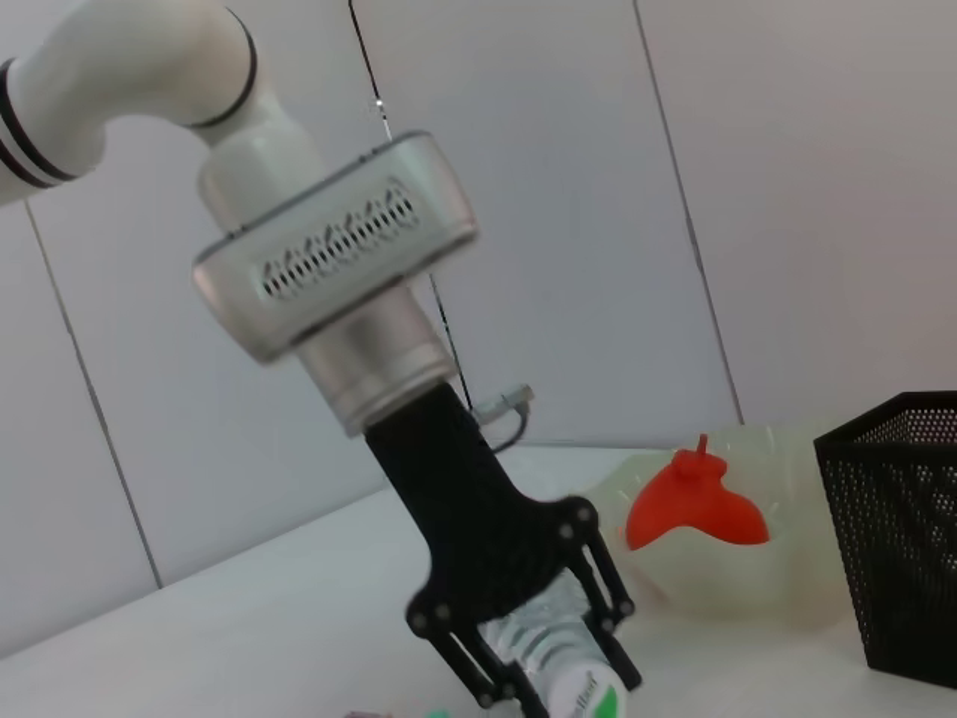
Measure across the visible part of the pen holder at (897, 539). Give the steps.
True size ≈ 12.1 cm
Edge pixels: (885, 403), (885, 672)
Size in pixels = 672 − 403 = 269 px
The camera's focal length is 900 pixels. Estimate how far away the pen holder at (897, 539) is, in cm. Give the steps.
Depth = focal length × true size / size in pixels = 900 × 12.1 / 269 = 40.5 cm
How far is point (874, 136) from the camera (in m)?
0.627
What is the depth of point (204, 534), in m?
0.944
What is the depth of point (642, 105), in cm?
77.3
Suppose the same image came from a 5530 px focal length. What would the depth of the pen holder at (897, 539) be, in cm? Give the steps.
Depth = focal length × true size / size in pixels = 5530 × 12.1 / 269 = 248.7 cm
